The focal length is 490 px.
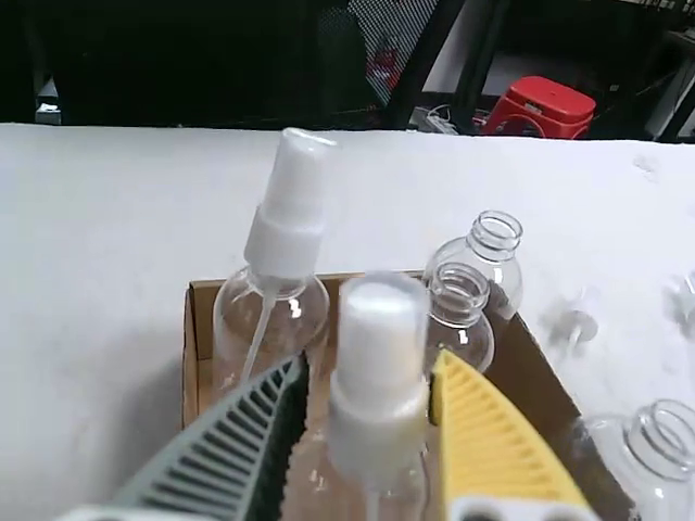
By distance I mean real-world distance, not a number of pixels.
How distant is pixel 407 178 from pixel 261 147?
163mm

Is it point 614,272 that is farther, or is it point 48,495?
point 614,272

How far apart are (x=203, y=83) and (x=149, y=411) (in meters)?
0.46

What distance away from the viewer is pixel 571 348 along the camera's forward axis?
37.7 centimetres

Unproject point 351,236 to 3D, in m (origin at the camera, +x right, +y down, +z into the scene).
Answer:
(0.003, -0.024, 0.441)

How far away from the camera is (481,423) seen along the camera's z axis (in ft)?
0.33

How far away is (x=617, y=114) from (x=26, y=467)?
92.97 inches

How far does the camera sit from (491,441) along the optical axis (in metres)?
0.10

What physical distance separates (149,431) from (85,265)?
0.15m

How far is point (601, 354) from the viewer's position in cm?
37.8

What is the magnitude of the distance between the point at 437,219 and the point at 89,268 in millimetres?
305

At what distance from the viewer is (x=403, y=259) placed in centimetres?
42.8

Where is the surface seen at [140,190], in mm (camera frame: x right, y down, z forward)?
(-189, -66, 448)

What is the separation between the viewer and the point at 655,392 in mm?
356

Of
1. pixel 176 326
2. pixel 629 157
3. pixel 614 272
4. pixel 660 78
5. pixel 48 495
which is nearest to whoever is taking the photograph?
pixel 48 495

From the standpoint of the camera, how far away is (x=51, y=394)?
0.30 meters

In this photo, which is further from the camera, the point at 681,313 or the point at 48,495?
the point at 681,313

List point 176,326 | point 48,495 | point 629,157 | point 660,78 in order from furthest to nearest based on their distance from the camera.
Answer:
1. point 660,78
2. point 629,157
3. point 176,326
4. point 48,495

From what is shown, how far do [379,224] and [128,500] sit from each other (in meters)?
0.39

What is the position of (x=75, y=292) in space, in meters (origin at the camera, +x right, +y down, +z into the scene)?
(-0.196, 0.021, 0.355)

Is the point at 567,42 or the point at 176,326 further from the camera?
the point at 567,42

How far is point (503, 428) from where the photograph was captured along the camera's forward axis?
0.324ft

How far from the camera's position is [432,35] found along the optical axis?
69.9 cm
